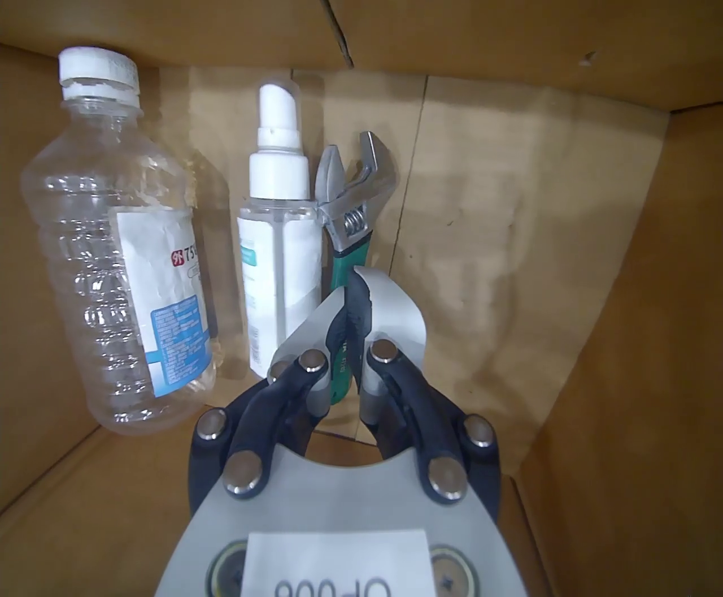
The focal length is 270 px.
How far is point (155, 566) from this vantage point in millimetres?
112

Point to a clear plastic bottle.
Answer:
(114, 254)

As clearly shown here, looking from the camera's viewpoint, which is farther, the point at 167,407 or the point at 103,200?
the point at 167,407

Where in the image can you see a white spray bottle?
[279,226]

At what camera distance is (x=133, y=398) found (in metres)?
0.132

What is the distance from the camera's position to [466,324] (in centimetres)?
14.5

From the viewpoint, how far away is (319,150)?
0.413ft

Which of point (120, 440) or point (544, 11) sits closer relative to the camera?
point (544, 11)

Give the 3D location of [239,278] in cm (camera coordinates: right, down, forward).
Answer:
(-6.7, -0.5, 16.0)

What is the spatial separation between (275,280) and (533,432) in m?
0.183

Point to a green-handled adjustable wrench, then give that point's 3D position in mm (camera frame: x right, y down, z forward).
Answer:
[353,198], at (0, -37, 111)

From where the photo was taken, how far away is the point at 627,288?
0.382ft

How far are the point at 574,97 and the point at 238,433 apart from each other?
168mm

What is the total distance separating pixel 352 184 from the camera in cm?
11.4

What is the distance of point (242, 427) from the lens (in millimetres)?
66

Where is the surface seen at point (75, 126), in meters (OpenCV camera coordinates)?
(-0.121, -0.070, 0.108)

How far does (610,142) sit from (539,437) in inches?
6.57

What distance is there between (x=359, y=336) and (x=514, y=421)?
0.130 meters

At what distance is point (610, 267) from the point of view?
0.400 ft
